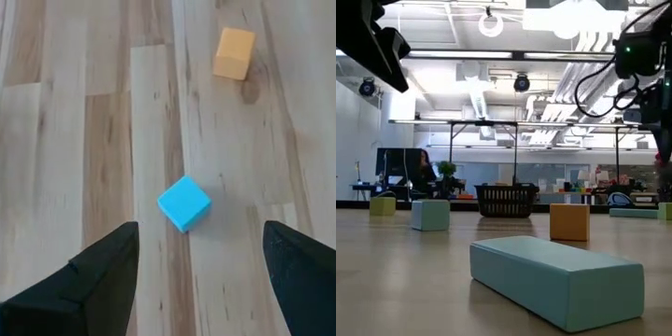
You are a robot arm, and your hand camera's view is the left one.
<question>How much jaw opening does the orange cube at (234, 51) require, in centimeters? Leave out the unit.</question>
<answer>3.0</answer>
<question>need width of the teal cube at (184, 204)
Report lengths in centimeters. Leave out the unit.</question>
<answer>3.3</answer>
<question>From where this photo was taken, how far away is the teal cube at (184, 204), in centimeters? Leave out the unit.</question>
<answer>24.0</answer>
<question>What's the distance to the orange cube at (234, 51) from the camera position, in centimeters? Leave out the unit.</question>
<answer>27.2</answer>
